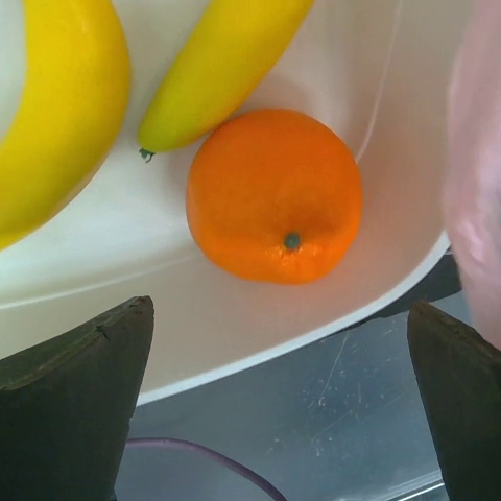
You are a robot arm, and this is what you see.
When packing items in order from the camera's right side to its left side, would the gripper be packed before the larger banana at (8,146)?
yes
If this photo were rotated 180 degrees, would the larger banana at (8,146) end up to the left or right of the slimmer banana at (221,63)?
right
